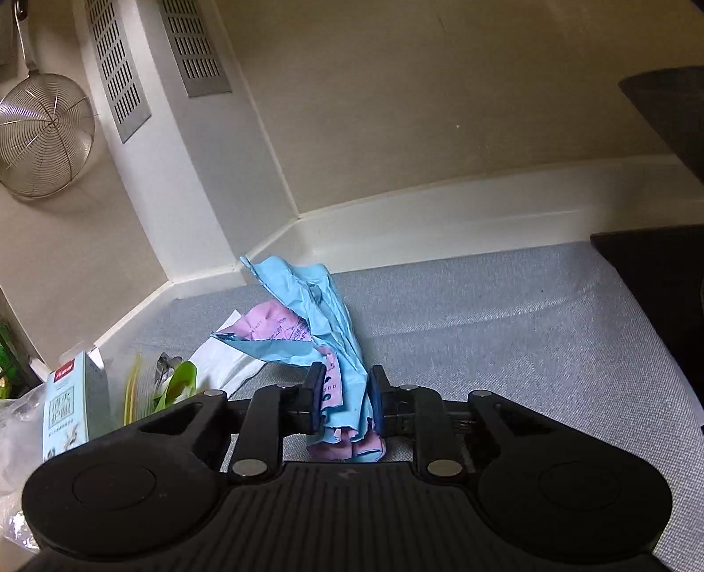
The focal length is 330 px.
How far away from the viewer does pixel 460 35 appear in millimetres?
275

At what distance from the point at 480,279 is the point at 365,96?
0.860 feet

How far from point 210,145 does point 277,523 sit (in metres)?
0.391

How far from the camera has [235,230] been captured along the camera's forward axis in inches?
14.49

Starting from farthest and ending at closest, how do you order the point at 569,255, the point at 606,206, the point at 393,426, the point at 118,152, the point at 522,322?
the point at 118,152 → the point at 606,206 → the point at 569,255 → the point at 522,322 → the point at 393,426

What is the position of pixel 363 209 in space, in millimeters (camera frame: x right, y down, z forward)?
(15, -99, 423)

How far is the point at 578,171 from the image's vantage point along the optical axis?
0.970 ft

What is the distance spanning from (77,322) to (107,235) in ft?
0.397

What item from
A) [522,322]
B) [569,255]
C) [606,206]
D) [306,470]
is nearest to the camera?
[306,470]

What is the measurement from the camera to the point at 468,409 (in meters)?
0.085

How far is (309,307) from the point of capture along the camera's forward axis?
0.154 metres

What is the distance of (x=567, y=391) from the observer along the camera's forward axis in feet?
0.438

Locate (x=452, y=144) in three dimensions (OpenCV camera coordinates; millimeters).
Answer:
(117, -166, 350)

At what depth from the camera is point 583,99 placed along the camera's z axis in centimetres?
26.0

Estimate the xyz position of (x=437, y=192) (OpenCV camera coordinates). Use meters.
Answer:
(0.102, -0.112, 0.376)

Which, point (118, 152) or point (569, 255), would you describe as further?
point (118, 152)

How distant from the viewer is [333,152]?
40.6cm

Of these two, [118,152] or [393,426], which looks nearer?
[393,426]

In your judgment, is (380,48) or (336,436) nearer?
(336,436)

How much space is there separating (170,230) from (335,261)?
22.9 cm

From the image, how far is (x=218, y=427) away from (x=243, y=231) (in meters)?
0.333

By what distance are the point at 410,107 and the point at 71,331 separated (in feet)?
1.592

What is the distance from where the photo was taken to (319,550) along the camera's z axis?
0.036 meters
